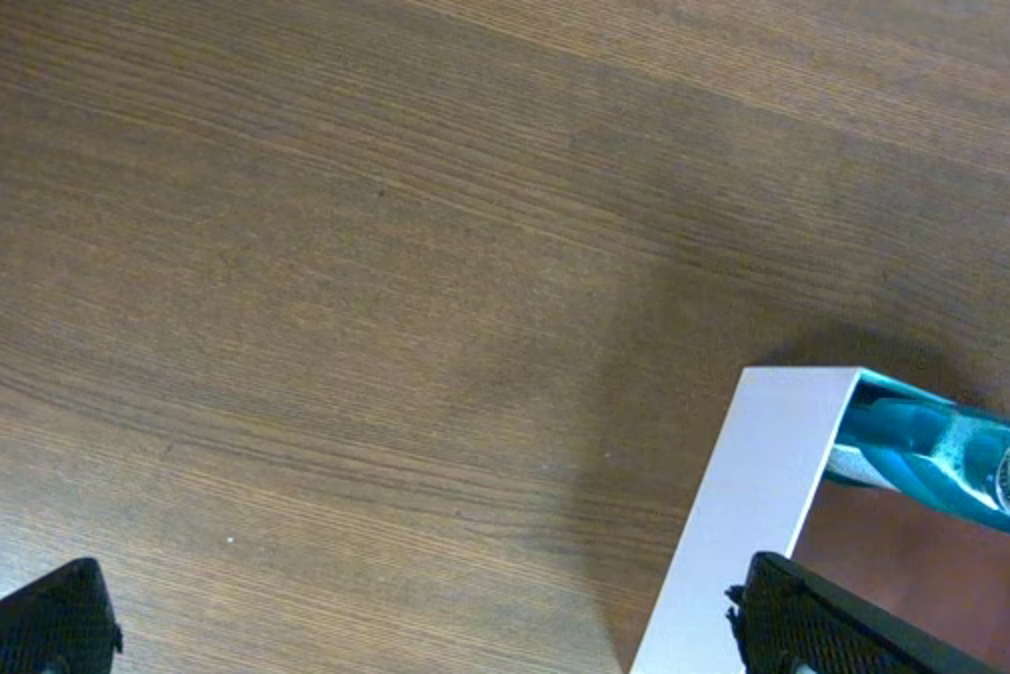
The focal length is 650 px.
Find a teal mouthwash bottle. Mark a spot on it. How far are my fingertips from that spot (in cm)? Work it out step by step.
Where the fingertips would meet: pixel (425, 590), depth ≈ 9.5 cm
Teal mouthwash bottle: pixel (925, 449), depth ≈ 23.4 cm
Ahead = object depth − fingertip depth = 23.4 − 9.5 = 13.9 cm
Right of the fingertips ≈ 18.0 cm
Down from the fingertips ≈ -0.2 cm
Distance = √(ahead² + right² + down²) = √(13.9² + 18.0² + (-0.2)²) = 22.7 cm
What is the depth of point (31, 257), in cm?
35.2
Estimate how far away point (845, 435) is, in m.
0.270
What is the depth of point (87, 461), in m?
0.351
